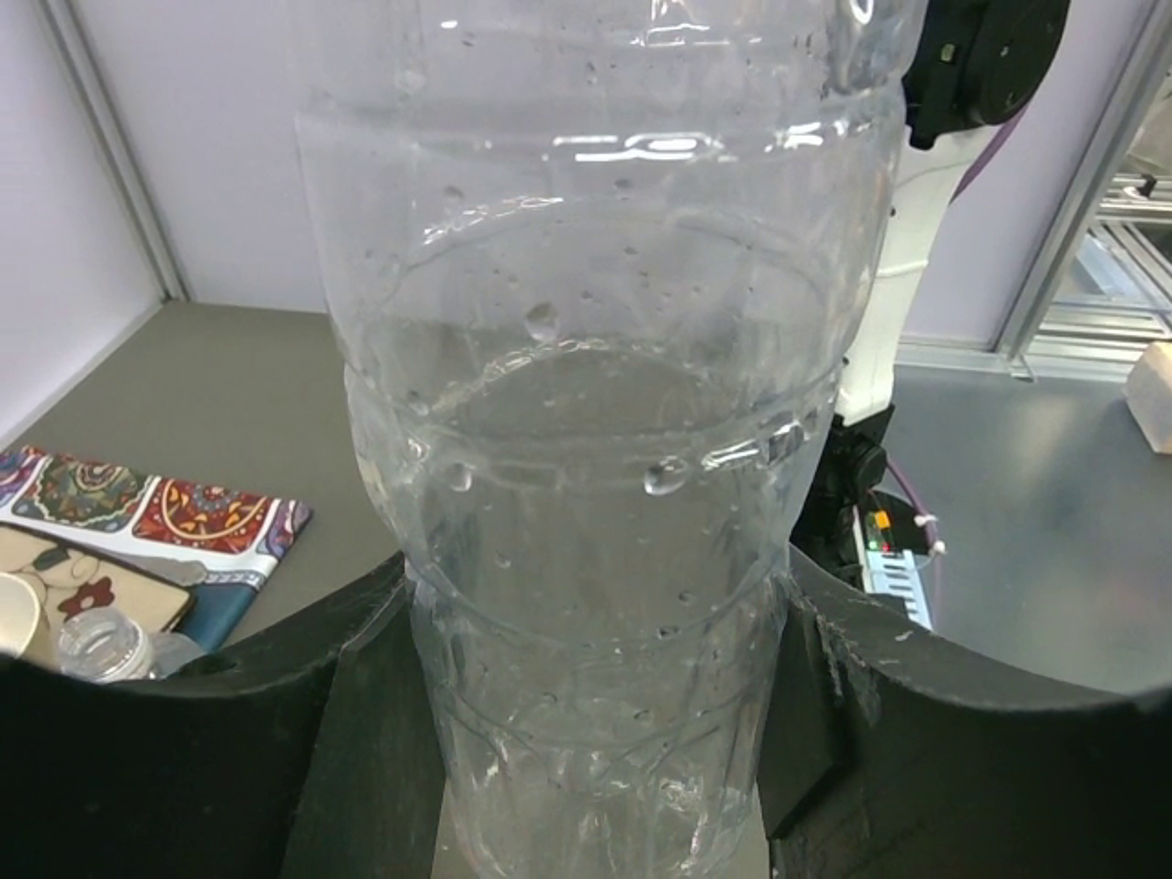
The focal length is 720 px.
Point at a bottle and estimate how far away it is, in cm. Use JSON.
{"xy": [103, 649], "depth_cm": 29.2}
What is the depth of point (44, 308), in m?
0.739
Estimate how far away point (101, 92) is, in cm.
75.1
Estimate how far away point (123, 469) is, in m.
0.641
